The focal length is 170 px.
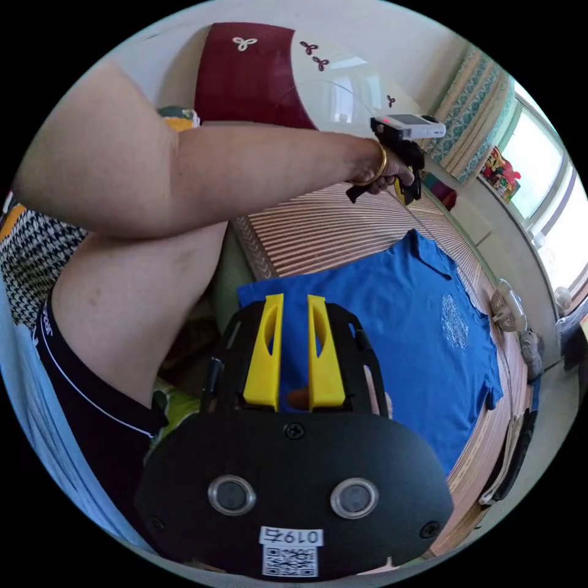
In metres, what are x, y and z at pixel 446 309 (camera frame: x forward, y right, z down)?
(0.502, 0.573, 0.037)

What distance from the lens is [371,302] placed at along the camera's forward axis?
42.5cm

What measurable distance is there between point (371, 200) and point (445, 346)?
2.488 feet

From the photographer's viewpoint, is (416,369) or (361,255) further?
(361,255)

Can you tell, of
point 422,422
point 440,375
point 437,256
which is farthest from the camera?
point 437,256

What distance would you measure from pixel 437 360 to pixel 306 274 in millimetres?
475

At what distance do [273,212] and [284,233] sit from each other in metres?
0.101

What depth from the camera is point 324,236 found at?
0.502 m

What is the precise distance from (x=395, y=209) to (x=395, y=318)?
739mm

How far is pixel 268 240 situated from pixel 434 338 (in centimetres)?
58.4

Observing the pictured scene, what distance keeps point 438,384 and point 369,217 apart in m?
0.676

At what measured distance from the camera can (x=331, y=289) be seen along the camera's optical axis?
1.350 ft

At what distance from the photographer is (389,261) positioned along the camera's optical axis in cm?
51.7

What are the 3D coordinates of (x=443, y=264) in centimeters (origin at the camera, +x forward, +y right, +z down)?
(63.0, 70.6, -16.7)

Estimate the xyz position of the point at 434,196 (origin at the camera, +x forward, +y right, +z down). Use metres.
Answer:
(1.439, 1.678, -1.253)

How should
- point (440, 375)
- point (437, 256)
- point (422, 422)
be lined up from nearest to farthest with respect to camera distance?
1. point (422, 422)
2. point (440, 375)
3. point (437, 256)

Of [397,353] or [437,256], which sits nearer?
[397,353]

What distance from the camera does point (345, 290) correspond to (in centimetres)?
42.1

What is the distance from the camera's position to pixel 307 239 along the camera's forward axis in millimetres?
475

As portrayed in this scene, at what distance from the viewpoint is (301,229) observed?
490 mm

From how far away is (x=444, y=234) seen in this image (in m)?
0.932

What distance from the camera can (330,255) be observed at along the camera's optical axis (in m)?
0.469
